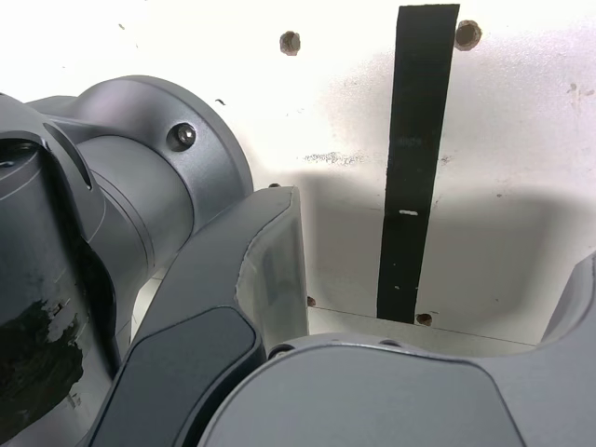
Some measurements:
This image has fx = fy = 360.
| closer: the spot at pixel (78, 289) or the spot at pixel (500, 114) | The spot at pixel (78, 289) |
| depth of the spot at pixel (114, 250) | 0.12 m |
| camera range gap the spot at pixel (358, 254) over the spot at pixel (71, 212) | 0.08 m |
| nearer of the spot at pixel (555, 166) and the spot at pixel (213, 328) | The spot at pixel (213, 328) |
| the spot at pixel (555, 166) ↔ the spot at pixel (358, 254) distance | 0.09 m |
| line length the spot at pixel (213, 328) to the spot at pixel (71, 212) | 0.06 m |
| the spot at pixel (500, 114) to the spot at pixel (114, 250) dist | 0.15 m |
